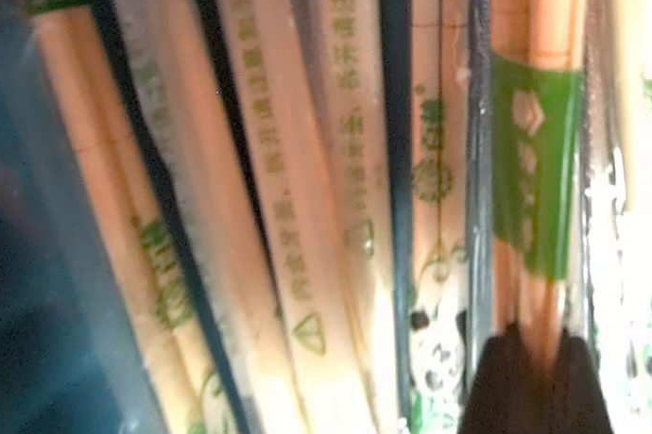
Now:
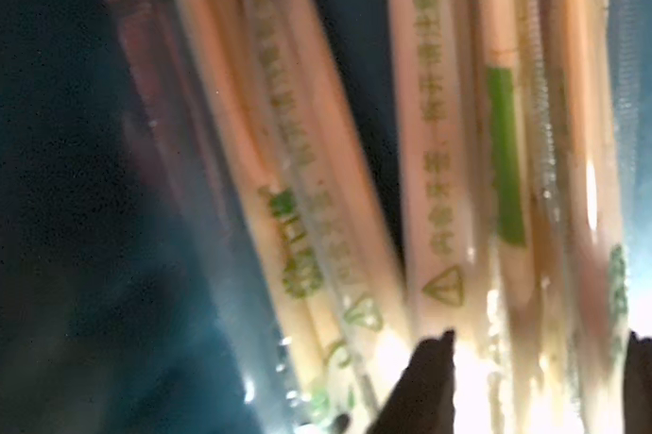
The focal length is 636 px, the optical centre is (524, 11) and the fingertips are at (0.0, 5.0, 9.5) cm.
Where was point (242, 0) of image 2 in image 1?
[114, 25]
